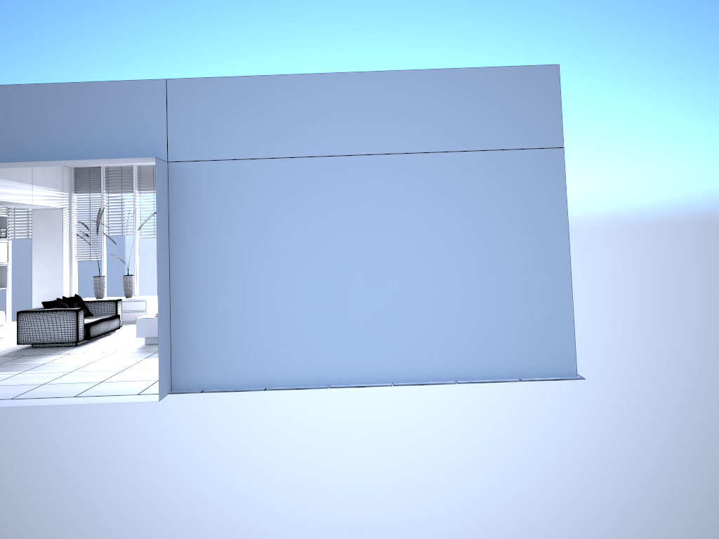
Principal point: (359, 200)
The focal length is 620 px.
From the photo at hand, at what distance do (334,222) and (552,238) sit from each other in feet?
7.00

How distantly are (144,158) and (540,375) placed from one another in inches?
168

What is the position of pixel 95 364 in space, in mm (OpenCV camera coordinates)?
(-3203, 1986, 7497)

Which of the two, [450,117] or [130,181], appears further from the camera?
[130,181]

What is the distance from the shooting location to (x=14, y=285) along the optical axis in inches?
728

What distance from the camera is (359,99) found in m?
6.12

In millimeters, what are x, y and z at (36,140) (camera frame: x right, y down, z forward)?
(-3186, -593, 6112)

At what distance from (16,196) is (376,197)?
735 cm

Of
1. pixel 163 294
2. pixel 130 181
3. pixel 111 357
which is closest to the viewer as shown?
pixel 163 294

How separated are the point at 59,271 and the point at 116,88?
715 centimetres

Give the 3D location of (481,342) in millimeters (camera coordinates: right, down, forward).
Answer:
(1174, 1363, 5962)

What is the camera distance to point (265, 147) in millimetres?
6098

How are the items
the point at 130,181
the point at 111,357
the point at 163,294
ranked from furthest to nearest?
the point at 130,181
the point at 111,357
the point at 163,294

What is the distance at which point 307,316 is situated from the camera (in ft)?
19.6

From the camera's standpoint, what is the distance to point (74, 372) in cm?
706

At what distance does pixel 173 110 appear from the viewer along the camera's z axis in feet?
20.1

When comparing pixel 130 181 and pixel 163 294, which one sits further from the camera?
pixel 130 181

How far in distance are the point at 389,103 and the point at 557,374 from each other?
10.1 ft

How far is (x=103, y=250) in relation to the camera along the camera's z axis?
40.1ft

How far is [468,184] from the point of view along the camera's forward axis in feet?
19.9

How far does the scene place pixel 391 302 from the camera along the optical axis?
5993mm

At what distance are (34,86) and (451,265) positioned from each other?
4480 mm
